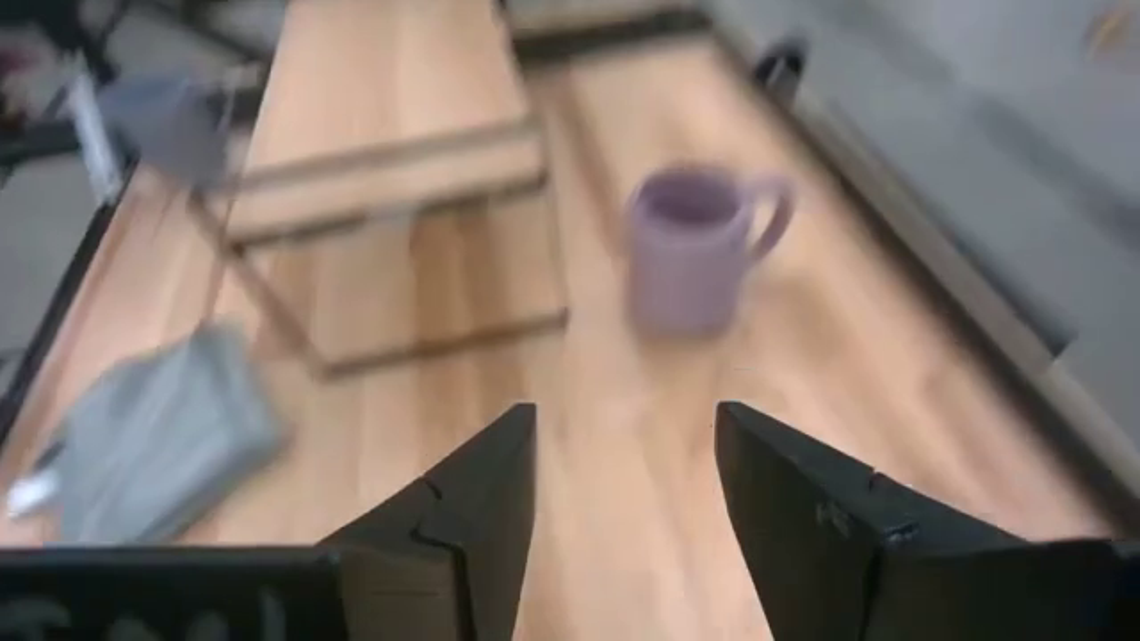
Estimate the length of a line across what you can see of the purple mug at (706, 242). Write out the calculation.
Real size ≈ 12.7 cm
Endpoints: (697, 338), (714, 166)
Size in pixels = √((714 - 697)² + (338 - 166)²) = 173 px
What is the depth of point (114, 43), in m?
0.64
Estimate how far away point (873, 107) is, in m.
2.11
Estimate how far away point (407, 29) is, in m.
0.51
